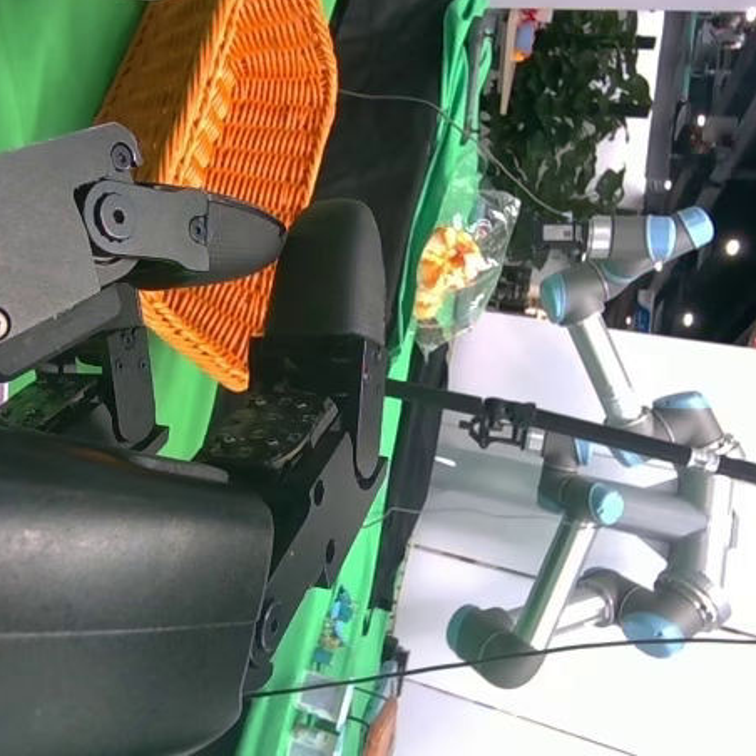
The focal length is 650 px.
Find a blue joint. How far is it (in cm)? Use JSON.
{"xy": [694, 219], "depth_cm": 110.8}
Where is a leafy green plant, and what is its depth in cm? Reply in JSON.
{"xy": [579, 86], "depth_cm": 403.6}
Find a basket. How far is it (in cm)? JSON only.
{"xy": [248, 62], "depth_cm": 51.6}
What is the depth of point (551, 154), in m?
4.07
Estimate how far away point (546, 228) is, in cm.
112.7
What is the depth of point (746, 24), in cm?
442.0
